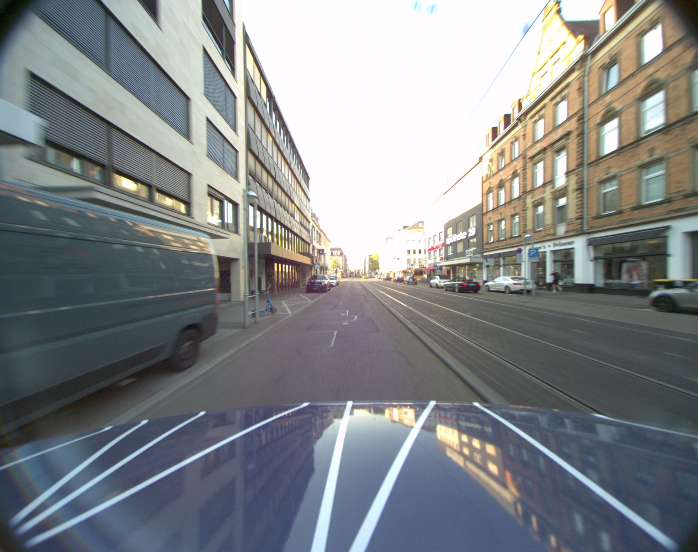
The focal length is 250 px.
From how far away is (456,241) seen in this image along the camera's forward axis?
1527 inches

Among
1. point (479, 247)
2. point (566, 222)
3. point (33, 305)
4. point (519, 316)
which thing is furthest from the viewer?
point (479, 247)

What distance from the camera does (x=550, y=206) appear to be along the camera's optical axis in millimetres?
20071

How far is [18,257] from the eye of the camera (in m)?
2.08

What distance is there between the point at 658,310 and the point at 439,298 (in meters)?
8.87

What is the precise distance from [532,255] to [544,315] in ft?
34.0

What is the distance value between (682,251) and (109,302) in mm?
21561

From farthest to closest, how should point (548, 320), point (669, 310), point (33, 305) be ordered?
point (669, 310), point (548, 320), point (33, 305)

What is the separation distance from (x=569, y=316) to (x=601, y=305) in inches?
246

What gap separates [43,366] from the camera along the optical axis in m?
2.22

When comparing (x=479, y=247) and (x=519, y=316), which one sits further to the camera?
(x=479, y=247)

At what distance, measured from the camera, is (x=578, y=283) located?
17601 millimetres

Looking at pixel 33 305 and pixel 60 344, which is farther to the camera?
pixel 60 344

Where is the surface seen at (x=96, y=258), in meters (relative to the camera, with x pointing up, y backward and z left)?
(0.22, -2.71, 2.81)

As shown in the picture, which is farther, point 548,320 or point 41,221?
point 548,320

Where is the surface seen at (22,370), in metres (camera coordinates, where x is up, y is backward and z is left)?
(-0.77, -2.08, 2.78)

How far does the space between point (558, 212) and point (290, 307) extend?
72.2 ft

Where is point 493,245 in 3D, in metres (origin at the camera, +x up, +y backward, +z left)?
(3.92, -28.69, -16.76)

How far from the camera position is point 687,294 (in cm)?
895

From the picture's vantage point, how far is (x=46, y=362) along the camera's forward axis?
224 centimetres

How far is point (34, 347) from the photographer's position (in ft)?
7.01

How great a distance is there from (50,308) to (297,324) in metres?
6.70

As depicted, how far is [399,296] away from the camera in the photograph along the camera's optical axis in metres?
17.1
